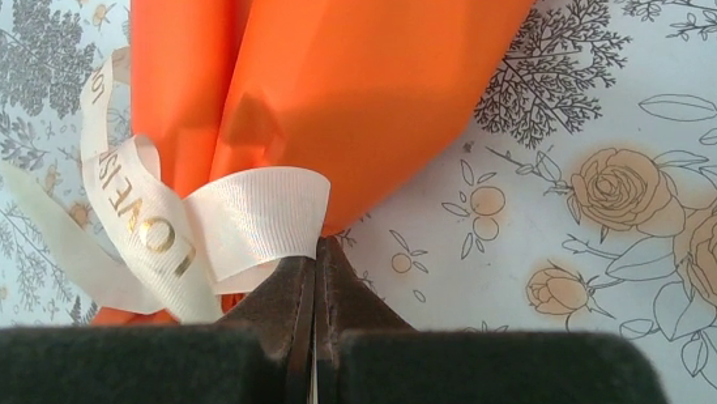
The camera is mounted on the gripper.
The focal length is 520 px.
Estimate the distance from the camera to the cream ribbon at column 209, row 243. ~13.3 cm.
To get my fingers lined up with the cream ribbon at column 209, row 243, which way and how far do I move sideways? 2.8 cm to the left.
